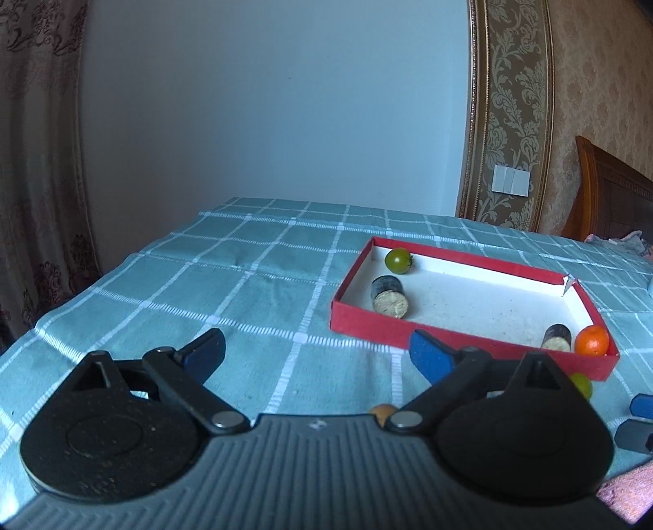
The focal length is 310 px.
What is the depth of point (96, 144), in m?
0.746
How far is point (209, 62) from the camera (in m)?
0.717
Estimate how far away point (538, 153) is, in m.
0.827
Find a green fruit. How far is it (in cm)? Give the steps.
Position in the image: (398, 260)
Edge pixels: (389, 251), (408, 270)
Size in the image = sqrt((408 - 389)^2 + (270 - 251)^2) = 27 px
True size: about 3.4 cm
Distance from the camera = focal length * true size / size in the image = 310 * 3.4 / 27 = 39.0 cm
